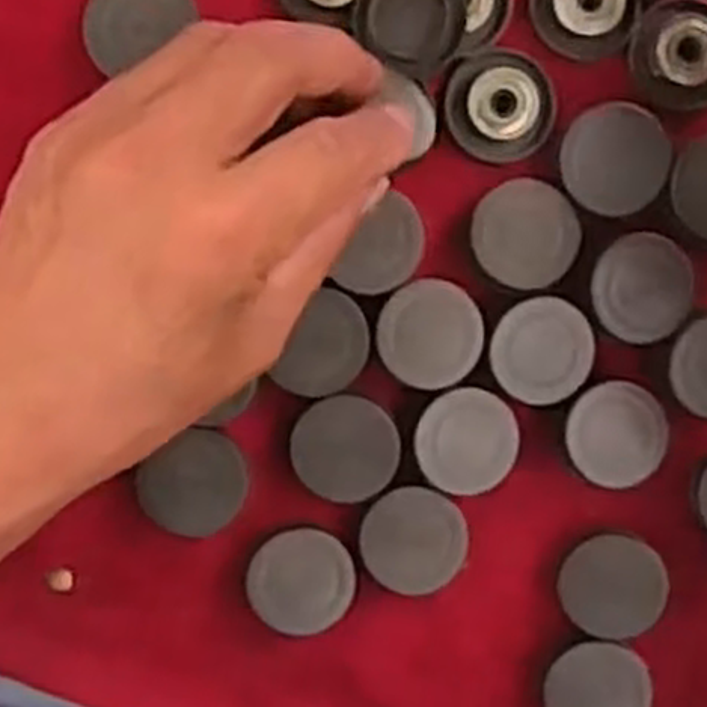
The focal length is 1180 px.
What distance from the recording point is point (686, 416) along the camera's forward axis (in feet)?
1.206

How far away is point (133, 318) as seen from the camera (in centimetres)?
26.8

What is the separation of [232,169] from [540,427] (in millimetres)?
147

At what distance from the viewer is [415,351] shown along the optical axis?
84.5 centimetres

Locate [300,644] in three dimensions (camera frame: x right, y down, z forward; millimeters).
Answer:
(-17, 93, 375)

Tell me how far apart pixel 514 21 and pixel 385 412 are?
4.92 inches

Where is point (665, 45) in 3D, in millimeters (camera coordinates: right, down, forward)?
(94, -92, 361)

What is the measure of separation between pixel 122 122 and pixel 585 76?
155 millimetres

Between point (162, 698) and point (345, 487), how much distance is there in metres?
0.093

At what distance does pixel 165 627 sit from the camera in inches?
14.74

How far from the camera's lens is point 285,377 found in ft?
1.168

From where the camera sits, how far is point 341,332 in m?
0.353

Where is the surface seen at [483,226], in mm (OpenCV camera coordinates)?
(39, -38, 358)

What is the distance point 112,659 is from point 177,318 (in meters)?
0.150

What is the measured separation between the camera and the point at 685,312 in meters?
0.359

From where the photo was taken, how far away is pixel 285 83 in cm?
29.1

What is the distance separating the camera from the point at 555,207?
14.20 inches

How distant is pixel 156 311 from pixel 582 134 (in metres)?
0.156
